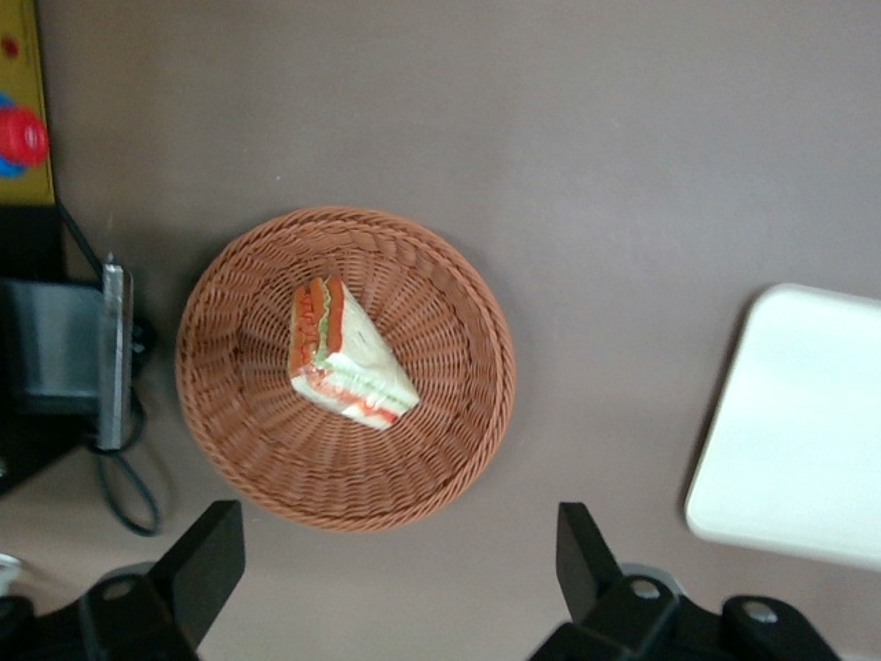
The basket: how wide (m)?
0.292 meters
What does the sandwich measure lengthwise (m)?
0.149 meters
Say which is more distant from the camera: the sandwich or the basket.
The basket
What's the depth of the tray in this frame (m)?
0.543 meters
